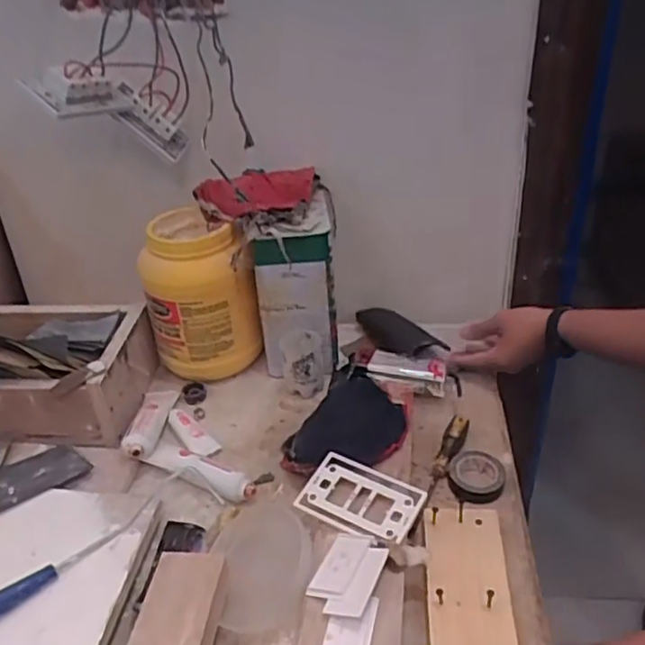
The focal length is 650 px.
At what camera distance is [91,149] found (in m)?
0.905

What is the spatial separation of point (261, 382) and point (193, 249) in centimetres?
22.4

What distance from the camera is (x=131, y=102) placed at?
2.863 ft

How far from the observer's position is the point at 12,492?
747 millimetres

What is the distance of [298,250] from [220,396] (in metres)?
0.242

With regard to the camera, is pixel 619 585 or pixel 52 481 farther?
pixel 619 585

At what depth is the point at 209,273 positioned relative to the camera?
86.8 centimetres

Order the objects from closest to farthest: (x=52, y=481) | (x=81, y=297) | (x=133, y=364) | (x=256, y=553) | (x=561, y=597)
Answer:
(x=256, y=553) → (x=52, y=481) → (x=133, y=364) → (x=81, y=297) → (x=561, y=597)

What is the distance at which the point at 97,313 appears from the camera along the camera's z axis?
0.943 metres

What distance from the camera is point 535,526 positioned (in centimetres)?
169.7

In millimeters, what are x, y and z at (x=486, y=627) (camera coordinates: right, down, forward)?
(155, 287, 610)

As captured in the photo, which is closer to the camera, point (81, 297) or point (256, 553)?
point (256, 553)

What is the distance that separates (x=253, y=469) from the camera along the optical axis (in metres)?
0.811

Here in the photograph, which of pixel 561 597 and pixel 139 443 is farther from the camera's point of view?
pixel 561 597

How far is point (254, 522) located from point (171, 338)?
0.330 m

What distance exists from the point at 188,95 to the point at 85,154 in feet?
0.576

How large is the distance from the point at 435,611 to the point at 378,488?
132 mm

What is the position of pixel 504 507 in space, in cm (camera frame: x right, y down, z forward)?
(20.5, 20.9, 73.0)

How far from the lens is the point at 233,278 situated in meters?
0.868

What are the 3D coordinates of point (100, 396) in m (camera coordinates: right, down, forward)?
(-0.275, 0.092, 0.803)

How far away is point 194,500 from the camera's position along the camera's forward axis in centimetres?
77.2

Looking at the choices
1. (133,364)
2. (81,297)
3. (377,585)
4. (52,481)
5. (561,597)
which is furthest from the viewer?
(561,597)

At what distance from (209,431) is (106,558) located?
0.227m
